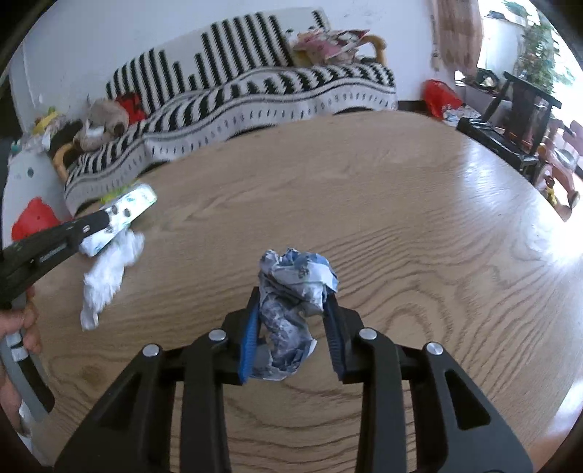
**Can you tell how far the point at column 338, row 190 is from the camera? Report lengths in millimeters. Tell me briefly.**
Looks like 221 mm.

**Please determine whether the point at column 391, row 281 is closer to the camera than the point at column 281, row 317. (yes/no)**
no

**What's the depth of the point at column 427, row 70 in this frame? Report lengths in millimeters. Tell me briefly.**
Roughly 1311 mm.

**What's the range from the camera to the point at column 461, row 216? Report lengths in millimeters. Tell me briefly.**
169 mm from the camera.

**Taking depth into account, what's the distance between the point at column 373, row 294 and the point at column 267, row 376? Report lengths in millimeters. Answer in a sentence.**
The distance is about 85 mm.

